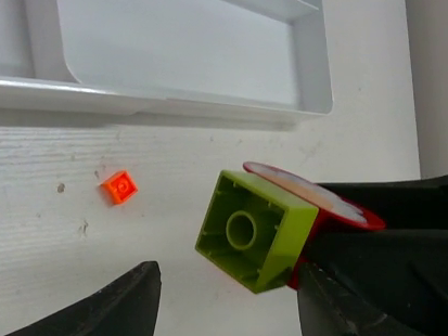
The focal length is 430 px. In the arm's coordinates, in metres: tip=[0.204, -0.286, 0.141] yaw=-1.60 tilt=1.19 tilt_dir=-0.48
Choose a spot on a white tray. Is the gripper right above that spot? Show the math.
White tray: pixel (196, 37)
Going straight down, the gripper lands at: (234, 271)
Gap right in the picture ≈ 0.092 m, after correcting for the viewing angle (in raw pixels, the point is left of the landing spot)
Gap up in the picture ≈ 0.177 m
Picture right, in the arm's axes = (cos(yaw), sin(yaw)) = (cos(-1.60), sin(-1.60)) = (-0.029, -1.000)
Picture up, in the arm's axes = (-sin(yaw), cos(yaw)) = (1.000, -0.029)
Move = gap right × picture right + gap up × picture up = 0.092 × (-0.029, -1.000) + 0.177 × (1.000, -0.029) = (0.174, -0.097) m
Goal = tip + move = (0.204, -0.286) + (0.174, -0.097) = (0.378, -0.383) m
Distance to move = √(0.174² + (-0.097)²) = 0.199 m
Lined up (within 0.02 m)? 0.199 ≥ 0.02, so no
